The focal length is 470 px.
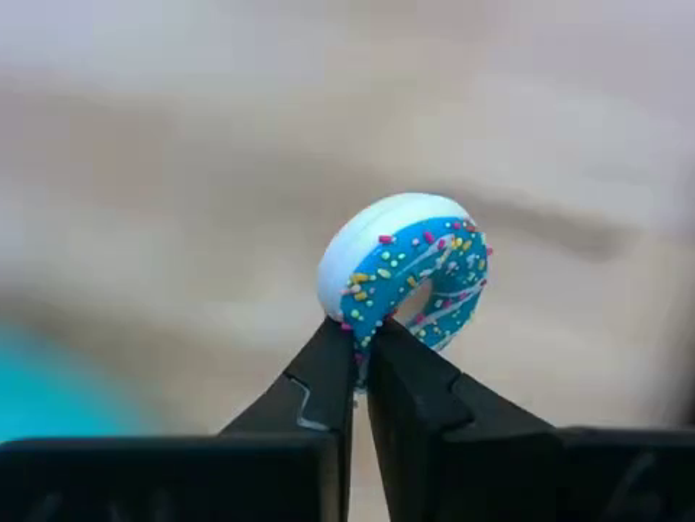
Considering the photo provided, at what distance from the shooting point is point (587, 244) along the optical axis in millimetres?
189

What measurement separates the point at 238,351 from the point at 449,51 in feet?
0.47

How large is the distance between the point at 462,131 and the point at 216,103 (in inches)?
3.68

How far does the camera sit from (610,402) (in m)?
0.20

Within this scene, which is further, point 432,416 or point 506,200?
point 506,200

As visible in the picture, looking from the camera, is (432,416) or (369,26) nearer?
(432,416)

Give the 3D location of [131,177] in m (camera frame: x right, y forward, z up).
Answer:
(-0.084, 0.177, 0.032)

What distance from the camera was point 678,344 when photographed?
0.653 feet

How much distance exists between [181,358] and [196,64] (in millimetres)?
116

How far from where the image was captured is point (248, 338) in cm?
19.2

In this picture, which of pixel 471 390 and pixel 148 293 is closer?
pixel 471 390

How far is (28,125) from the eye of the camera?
172 mm

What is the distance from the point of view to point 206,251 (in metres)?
0.18

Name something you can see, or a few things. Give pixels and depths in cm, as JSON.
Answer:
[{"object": "small blue-iced donut", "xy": [411, 276], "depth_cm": 9.9}]

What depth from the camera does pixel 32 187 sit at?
176 mm

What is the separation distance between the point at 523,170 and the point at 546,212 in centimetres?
1.9

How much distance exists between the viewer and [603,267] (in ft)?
0.62

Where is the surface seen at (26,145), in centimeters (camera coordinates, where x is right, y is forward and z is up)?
(-12.4, 17.3, 4.4)
